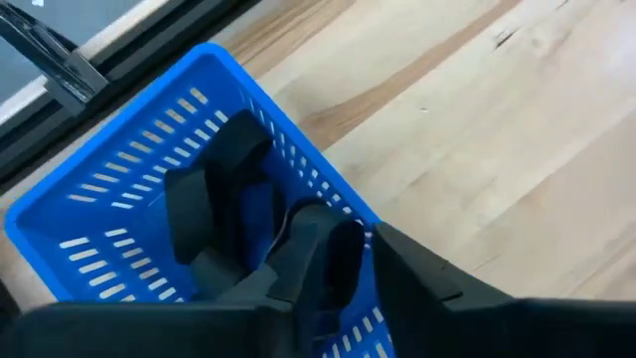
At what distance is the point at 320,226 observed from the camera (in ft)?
0.376

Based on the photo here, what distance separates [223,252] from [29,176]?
0.440ft

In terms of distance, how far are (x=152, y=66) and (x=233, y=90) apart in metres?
0.074

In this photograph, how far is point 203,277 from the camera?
138mm

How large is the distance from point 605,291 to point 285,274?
0.645 ft

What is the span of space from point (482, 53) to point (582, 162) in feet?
0.271

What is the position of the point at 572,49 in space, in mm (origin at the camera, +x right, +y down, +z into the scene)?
(144, -76, 182)

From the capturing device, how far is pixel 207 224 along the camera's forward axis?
0.143m

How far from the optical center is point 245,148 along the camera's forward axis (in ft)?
0.483

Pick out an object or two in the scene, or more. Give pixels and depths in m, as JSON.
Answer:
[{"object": "blue basket", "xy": [118, 170], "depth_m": 0.148}]

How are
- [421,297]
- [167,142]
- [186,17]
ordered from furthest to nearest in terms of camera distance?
[186,17] > [167,142] > [421,297]

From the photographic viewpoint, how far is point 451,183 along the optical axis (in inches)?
7.04

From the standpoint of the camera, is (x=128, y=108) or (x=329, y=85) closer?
(x=128, y=108)

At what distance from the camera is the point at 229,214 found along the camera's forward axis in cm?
15.3

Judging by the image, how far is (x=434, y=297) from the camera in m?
0.062

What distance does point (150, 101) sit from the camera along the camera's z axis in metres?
0.129

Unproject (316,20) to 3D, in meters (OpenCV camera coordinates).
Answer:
(-0.002, -0.094, 0.187)

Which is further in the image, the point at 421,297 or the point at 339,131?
the point at 339,131
